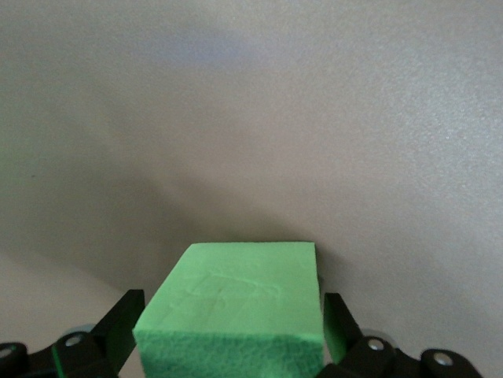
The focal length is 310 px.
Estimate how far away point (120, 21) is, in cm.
12.1
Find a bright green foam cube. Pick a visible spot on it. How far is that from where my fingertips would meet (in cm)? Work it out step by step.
Where the fingertips would meet: pixel (234, 307), depth: about 16.4 cm
Bright green foam cube: pixel (234, 311), depth: about 10.3 cm
Forward = object depth - fingertip depth = 10.3 - 16.4 = -6.1 cm
Right of the fingertips: about 0.4 cm
Down from the fingertips: about -2.2 cm
Straight-line distance = sqrt(forward^2 + right^2 + down^2) = sqrt((-6.1)^2 + 0.4^2 + (-2.2)^2) = 6.5 cm
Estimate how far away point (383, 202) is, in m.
0.13
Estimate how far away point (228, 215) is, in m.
0.14
